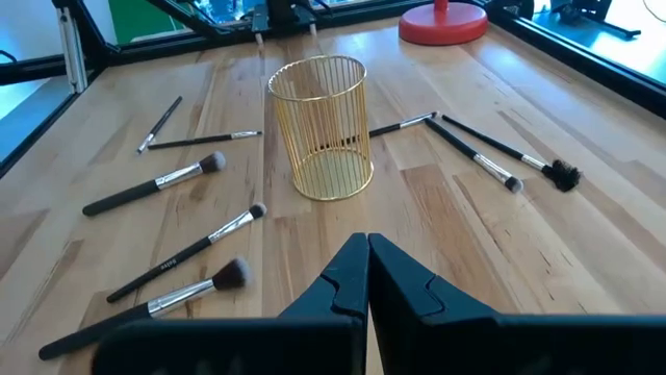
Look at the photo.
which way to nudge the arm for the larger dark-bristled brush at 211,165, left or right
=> left
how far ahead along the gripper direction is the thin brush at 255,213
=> 7.1 inches
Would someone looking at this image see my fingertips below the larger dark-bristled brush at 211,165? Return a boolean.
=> true
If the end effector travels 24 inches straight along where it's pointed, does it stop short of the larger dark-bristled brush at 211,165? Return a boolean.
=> false
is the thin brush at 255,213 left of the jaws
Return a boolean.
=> true
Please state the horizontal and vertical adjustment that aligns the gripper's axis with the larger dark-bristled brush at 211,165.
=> left by 5.7 inches, down by 1.8 inches
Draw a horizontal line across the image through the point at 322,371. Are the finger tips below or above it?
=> above
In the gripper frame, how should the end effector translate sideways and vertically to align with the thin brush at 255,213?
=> left by 3.3 inches, down by 2.8 inches
